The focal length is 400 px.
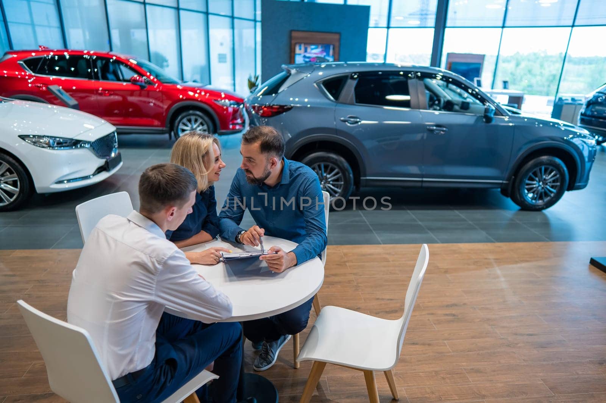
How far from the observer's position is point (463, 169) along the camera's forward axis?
14.8ft

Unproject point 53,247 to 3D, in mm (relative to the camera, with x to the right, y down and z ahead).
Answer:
(-2211, 405, 3559)

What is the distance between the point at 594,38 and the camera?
985 centimetres

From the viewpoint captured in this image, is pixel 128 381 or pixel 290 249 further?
pixel 290 249

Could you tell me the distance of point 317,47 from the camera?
9211mm

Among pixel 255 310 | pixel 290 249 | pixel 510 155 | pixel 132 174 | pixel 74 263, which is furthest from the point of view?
pixel 132 174

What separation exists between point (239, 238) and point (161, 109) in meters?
5.15

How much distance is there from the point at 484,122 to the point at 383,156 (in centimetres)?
115

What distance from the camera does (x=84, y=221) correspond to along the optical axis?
6.92ft

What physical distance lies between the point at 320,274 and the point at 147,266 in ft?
2.86

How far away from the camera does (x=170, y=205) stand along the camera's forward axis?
4.67ft

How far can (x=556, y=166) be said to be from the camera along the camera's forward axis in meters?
4.62

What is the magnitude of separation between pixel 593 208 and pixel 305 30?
263 inches

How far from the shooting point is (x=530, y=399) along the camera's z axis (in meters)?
2.16

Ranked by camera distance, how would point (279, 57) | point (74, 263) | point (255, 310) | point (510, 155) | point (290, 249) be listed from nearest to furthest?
point (255, 310) < point (290, 249) < point (74, 263) < point (510, 155) < point (279, 57)

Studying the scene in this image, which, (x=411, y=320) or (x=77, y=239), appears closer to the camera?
(x=411, y=320)

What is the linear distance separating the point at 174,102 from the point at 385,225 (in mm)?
4222

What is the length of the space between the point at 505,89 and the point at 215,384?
11.1 metres

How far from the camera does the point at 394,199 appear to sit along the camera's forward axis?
5152 mm

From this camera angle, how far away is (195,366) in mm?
1574

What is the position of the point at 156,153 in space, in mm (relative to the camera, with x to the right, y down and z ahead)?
(-2450, -806, 6703)

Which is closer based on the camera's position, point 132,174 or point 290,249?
point 290,249

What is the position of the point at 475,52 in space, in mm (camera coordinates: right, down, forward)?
(4707, -4056, 10953)
